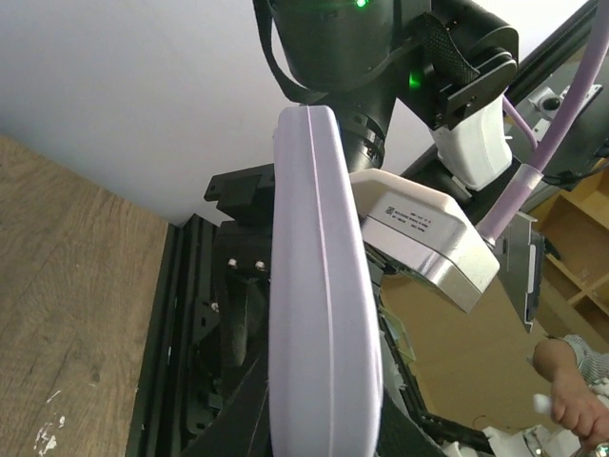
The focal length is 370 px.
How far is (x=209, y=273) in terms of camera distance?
612 millimetres

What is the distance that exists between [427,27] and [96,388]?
0.419 metres

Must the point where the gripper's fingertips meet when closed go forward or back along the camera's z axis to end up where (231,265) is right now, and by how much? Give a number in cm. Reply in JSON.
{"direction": "forward", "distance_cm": 9.4}

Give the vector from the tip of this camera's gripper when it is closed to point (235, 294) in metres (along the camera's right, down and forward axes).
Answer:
(-0.038, -0.003, 0.095)

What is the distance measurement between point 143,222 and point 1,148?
0.668 feet

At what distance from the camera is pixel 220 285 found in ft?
0.628

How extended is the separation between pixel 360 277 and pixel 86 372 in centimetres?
40.9

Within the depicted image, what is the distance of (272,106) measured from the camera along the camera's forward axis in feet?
2.039

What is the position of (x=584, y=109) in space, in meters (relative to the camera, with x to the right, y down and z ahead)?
(0.473, -0.210, 0.630)

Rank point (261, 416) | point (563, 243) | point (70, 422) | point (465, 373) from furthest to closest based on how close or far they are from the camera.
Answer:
1. point (563, 243)
2. point (465, 373)
3. point (70, 422)
4. point (261, 416)

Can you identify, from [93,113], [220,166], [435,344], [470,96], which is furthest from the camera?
[435,344]

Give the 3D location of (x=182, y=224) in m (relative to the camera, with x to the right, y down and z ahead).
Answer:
(-0.242, -0.015, 0.715)

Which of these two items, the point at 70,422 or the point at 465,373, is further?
the point at 465,373

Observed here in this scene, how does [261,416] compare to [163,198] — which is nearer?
[261,416]

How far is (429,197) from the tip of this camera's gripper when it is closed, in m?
0.077

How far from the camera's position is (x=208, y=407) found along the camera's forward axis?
1.427 ft

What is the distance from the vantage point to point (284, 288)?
0.065 meters

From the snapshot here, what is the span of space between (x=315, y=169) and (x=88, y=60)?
0.598m

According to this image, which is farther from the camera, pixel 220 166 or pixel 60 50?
pixel 220 166

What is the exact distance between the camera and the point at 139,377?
0.408 metres

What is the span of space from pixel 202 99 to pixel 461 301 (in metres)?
0.559

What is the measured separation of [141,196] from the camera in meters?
0.664

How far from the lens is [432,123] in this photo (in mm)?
234

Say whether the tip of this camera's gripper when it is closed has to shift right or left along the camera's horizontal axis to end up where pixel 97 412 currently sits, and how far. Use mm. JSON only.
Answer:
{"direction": "left", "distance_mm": 203}

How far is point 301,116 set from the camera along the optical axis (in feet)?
0.298

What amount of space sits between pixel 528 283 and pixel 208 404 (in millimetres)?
532

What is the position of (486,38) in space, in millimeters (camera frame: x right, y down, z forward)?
(99, -108, 206)
